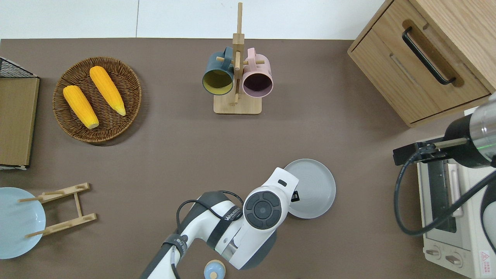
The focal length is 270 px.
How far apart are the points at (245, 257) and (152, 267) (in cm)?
16.9
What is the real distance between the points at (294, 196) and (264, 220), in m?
0.26
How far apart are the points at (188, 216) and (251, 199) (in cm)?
13.1
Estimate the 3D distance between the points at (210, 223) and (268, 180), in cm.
17.9
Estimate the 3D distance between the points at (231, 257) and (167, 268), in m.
0.13
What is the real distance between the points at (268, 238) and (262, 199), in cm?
8.6
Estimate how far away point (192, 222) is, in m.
0.52
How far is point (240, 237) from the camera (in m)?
0.51
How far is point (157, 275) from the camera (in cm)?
42.1
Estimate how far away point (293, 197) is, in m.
0.72
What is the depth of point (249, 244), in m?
0.50
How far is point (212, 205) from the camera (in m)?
0.54
